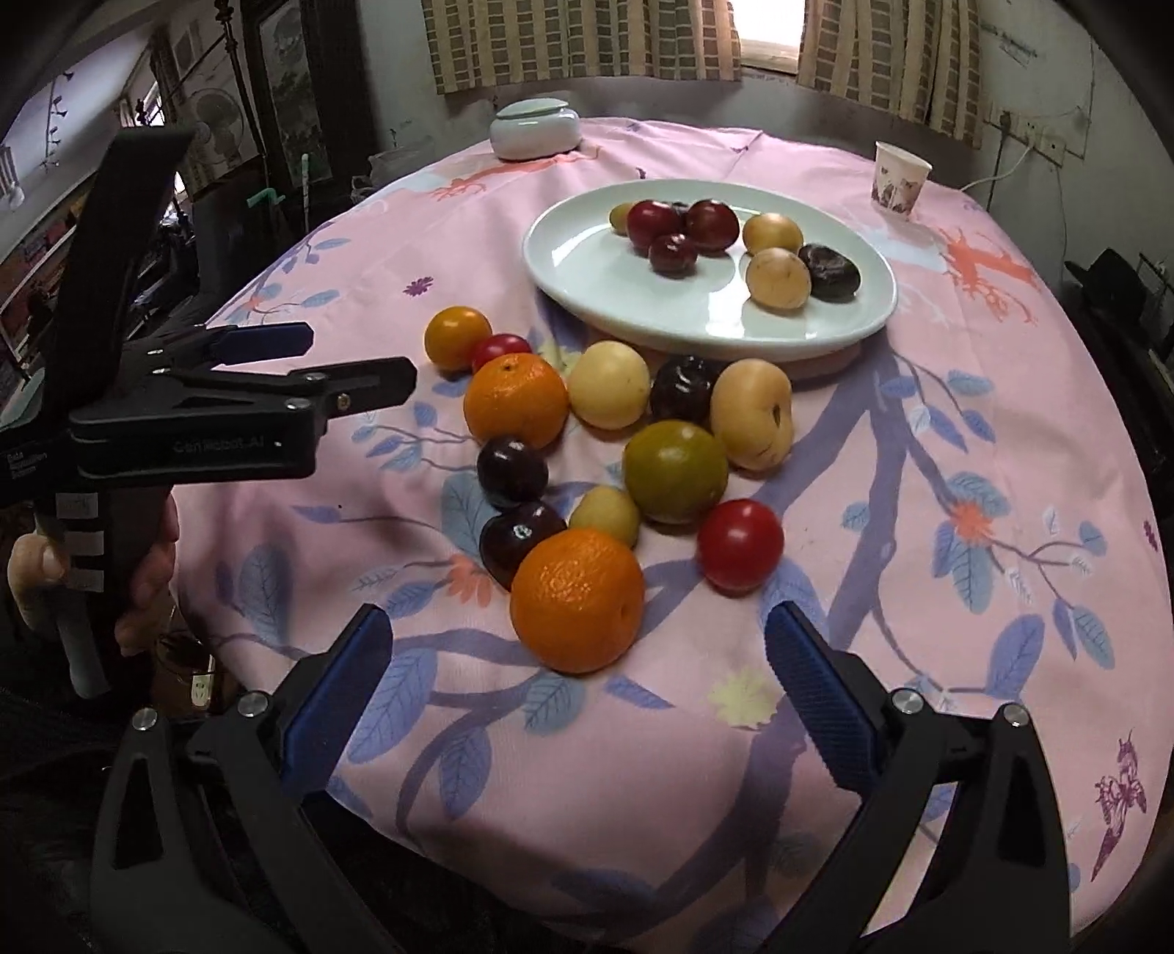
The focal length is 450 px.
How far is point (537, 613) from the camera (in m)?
0.122
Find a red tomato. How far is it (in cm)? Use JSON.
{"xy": [739, 538], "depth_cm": 14.4}
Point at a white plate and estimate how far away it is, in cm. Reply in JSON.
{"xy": [577, 260], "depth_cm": 29.7}
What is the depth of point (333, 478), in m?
0.208
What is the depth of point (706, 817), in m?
0.093
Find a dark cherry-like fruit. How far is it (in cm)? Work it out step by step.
Pixel: (511, 472)
Edge pixels: (478, 479), (544, 460)
Size in the image = sqrt((544 - 478)^2 + (479 - 460)^2) = 69 px
Actual size: about 2.7 cm
Depth = focal length * actual size / size in the image = 450 * 2.7 / 69 = 17.6 cm
